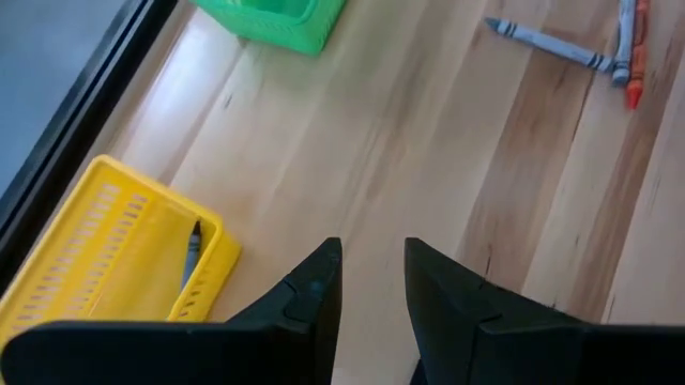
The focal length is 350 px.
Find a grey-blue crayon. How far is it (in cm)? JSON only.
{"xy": [507, 28], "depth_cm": 25.4}
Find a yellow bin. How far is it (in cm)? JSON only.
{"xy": [101, 273], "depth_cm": 25.8}
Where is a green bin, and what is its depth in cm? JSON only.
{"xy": [289, 22], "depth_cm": 23.2}
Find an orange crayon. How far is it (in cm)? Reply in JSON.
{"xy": [638, 63], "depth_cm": 22.5}
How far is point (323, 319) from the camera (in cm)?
6.6
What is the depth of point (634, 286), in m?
0.20
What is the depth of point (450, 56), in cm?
26.1
